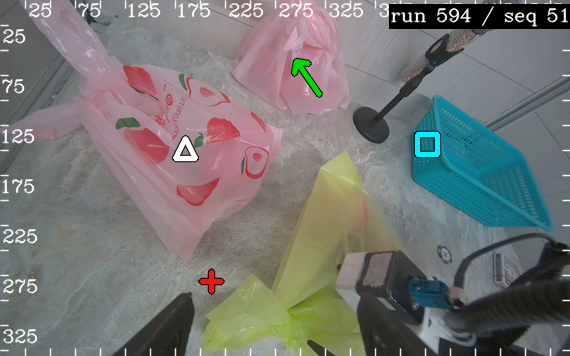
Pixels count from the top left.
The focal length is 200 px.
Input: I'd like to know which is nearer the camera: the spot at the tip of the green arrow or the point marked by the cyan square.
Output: The spot at the tip of the green arrow
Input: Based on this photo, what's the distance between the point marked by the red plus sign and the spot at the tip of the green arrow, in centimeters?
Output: About 37.6 cm
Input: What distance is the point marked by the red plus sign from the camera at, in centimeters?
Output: About 28.1 cm
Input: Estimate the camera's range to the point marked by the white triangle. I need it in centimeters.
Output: About 25.2 cm
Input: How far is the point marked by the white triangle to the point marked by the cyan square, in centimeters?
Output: About 56.2 cm
